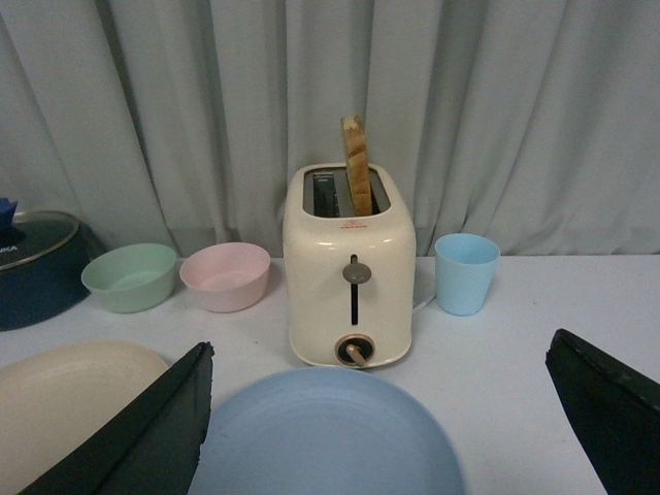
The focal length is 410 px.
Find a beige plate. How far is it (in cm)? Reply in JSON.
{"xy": [63, 392], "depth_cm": 41.0}
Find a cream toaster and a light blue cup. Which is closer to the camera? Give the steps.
Cream toaster: at (349, 263), depth ~ 35.9 cm
Light blue cup: at (464, 296), depth ~ 49.0 cm
Compare the depths: 35.9 < 49.0
Closer to the camera: cream toaster
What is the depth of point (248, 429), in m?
0.364
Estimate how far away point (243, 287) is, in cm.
50.5
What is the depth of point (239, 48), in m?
0.450
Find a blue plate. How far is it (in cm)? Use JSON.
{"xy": [307, 430], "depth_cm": 36.6}
